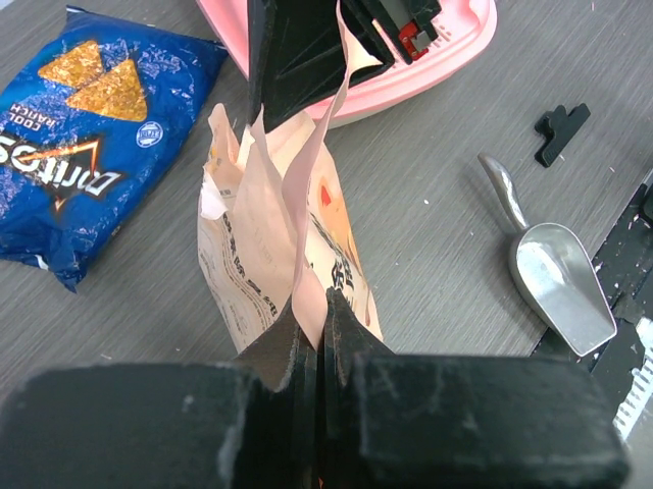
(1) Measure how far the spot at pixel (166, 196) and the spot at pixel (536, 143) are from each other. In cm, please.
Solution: ~43.6 cm
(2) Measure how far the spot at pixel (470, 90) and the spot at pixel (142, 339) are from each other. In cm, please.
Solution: ~47.0 cm
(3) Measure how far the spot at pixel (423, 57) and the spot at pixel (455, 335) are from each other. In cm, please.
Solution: ~28.4 cm
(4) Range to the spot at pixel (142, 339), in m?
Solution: ~0.391 m
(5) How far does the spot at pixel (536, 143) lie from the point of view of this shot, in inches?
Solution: ~19.1 in
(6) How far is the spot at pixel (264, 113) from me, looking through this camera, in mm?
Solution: ~200 mm
